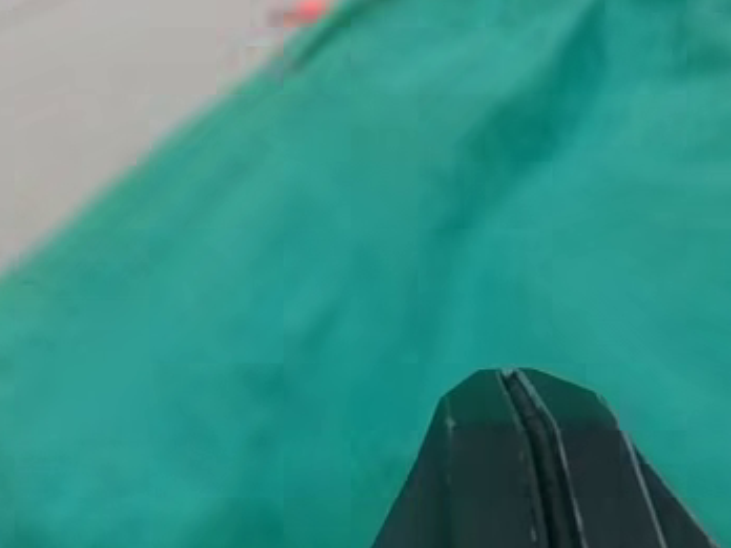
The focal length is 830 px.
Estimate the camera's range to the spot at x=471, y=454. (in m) 0.068
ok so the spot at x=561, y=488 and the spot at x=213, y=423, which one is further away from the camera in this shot spot at x=213, y=423
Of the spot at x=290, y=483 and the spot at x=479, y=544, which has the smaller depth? spot at x=479, y=544
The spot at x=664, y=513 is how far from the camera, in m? 0.065
